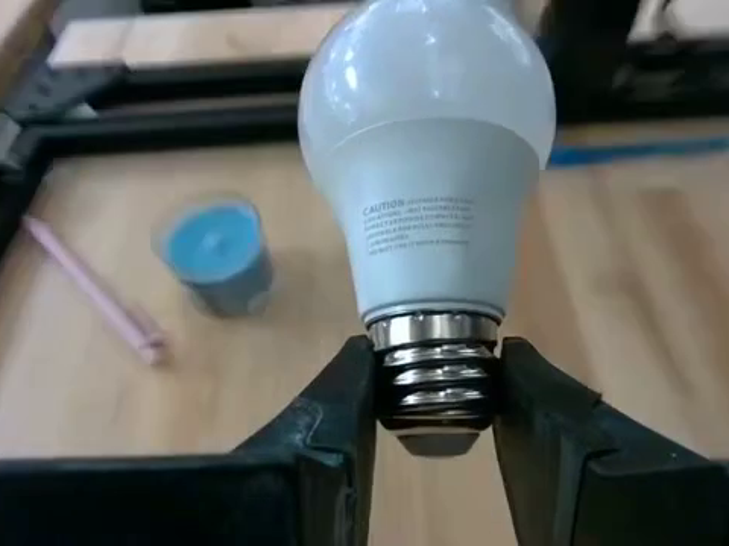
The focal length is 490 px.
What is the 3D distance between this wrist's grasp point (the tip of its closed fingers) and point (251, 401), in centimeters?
16.4

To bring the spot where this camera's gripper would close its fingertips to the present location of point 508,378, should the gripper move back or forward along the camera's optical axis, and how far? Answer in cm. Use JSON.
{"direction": "back", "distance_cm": 2.5}

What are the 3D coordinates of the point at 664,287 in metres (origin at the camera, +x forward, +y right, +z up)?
(0.267, 0.171, -0.008)

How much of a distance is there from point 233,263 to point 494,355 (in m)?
0.188

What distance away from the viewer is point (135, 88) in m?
0.392

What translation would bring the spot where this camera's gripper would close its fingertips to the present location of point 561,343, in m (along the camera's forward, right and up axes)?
(0.144, 0.086, -0.017)

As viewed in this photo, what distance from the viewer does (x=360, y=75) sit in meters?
0.098

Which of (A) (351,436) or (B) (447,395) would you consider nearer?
(A) (351,436)

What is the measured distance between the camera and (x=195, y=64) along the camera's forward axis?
1.337 ft

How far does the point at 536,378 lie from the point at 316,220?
25.1 centimetres

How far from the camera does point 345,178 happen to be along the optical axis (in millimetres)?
105

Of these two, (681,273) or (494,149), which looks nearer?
(494,149)

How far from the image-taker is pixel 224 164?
1.171ft

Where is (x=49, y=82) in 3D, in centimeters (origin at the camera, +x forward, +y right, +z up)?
(39.8, -24.5, 14.8)

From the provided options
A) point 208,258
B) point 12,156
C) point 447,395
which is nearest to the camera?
point 447,395

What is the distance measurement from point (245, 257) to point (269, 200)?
3.40 inches

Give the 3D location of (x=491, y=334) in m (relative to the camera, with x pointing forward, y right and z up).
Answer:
(0.095, 0.025, -0.012)

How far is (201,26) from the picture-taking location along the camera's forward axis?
1.526 ft

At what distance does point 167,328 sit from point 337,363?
21.5 centimetres

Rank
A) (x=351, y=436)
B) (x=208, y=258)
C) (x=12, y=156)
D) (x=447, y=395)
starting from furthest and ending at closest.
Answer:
1. (x=12, y=156)
2. (x=208, y=258)
3. (x=447, y=395)
4. (x=351, y=436)

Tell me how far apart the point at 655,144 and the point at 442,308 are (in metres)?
0.325

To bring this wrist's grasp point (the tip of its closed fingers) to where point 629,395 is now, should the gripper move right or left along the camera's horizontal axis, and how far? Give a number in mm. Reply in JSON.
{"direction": "right", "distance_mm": 113}

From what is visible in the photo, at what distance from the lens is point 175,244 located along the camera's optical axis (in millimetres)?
263

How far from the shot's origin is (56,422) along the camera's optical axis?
0.824 feet

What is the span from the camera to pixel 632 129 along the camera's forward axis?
1.134 feet

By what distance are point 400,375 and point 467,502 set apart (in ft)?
0.490

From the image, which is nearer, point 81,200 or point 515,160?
point 515,160
